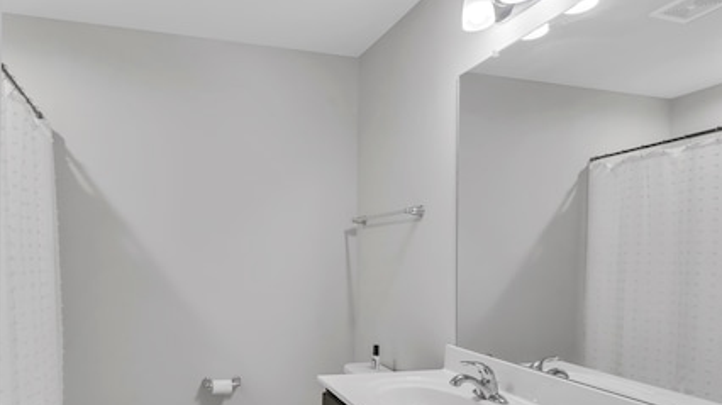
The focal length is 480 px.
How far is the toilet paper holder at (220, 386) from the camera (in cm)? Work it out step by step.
Endpoints: (200, 385), (241, 384)
Actual span ≈ 22.1 cm
Apparent span = √((241 - 200)² + (385 - 384)²) = 41 px
Distance from the camera = focal length · actual span / apparent span = 480 · 22.1 / 41 = 258.7 cm
